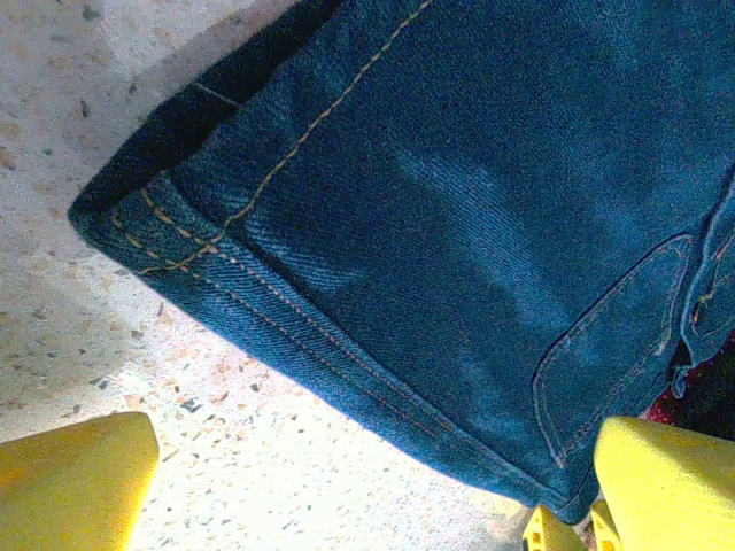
Operator: In OpenGL-style texture coordinates with v = 0 at the bottom of the image, which has the smaller v, the denim at pixel (453, 211) or the stitched pocket at pixel (603, 364)? Format: JSON
Robot: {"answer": "the stitched pocket"}
Operator: Which side of the stitched pocket at pixel (603, 364) would you tap to send it away from the middle of the picture, left or right? Format: JSON
Robot: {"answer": "left"}
Operator: A rangefinder aimed at the stitched pocket at pixel (603, 364) accidentally measured the denim at pixel (453, 211) instead. Is the resulting reading for the stitched pocket at pixel (603, 364) too low or too high? Format: JSON
Robot: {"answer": "too low"}
Operator: If a vertical line through the gripper splits the frame and I delete the piece lacking the stitched pocket at pixel (603, 364), is it the left or right piece that gets deleted? Format: JSON
Robot: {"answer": "left"}
Operator: Under the rule 'ignore the denim at pixel (453, 211) unless it is the farther of it and the stitched pocket at pixel (603, 364) from the lens', is the denim at pixel (453, 211) ignored? Format: JSON
Robot: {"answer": "yes"}
